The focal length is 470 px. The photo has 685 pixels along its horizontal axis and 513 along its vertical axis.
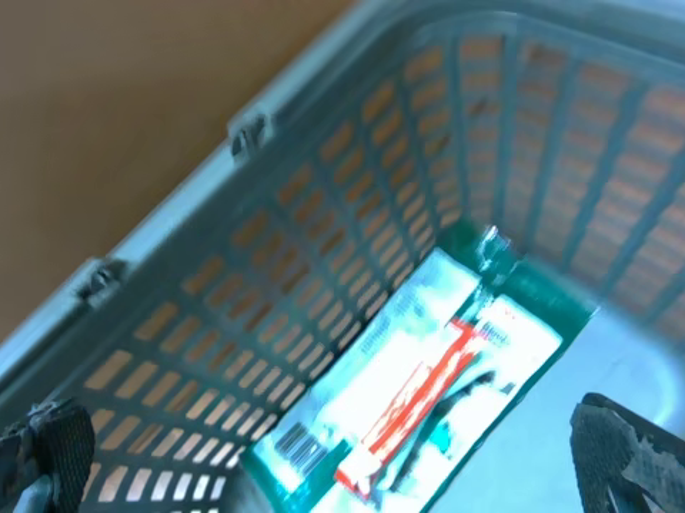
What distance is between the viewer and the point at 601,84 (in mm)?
237

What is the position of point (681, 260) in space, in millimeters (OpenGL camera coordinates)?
(206, -2, -282)

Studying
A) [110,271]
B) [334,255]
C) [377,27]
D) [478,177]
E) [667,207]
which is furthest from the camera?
[478,177]

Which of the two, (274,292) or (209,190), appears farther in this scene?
(274,292)

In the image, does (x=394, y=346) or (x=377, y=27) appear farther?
(x=394, y=346)

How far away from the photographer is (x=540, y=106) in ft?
0.902

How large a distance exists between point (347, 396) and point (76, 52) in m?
0.315

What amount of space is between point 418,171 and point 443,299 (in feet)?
0.406

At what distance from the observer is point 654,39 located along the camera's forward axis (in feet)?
0.665

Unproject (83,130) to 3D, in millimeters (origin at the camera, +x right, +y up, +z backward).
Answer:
(-180, 88, -318)

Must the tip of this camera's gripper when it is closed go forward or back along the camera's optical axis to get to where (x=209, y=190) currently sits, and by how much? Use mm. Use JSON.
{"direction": "forward", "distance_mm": 136}

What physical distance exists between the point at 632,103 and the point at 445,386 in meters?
0.216

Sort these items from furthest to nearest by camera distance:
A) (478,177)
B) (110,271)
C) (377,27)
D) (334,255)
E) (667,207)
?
(478,177)
(334,255)
(667,207)
(377,27)
(110,271)

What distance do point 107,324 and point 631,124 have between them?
28.7cm

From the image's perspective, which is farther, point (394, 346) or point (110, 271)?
point (394, 346)

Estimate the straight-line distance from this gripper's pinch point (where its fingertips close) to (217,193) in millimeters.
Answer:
163

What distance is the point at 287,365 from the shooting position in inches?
14.36

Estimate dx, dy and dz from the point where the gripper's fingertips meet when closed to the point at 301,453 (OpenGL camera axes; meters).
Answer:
(-0.031, -0.128, -0.283)

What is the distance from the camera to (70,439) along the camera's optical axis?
81 millimetres

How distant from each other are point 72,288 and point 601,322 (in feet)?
1.224

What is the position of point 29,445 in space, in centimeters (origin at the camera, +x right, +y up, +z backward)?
(-5.0, -3.0, -7.3)

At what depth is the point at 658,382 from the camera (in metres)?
0.347

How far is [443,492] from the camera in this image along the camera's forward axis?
35.2 cm

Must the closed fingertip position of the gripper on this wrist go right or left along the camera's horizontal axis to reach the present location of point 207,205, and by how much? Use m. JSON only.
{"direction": "left", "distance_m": 0.065}

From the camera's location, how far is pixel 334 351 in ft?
1.318

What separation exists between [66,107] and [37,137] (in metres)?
0.027

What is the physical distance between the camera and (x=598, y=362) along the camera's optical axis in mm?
364
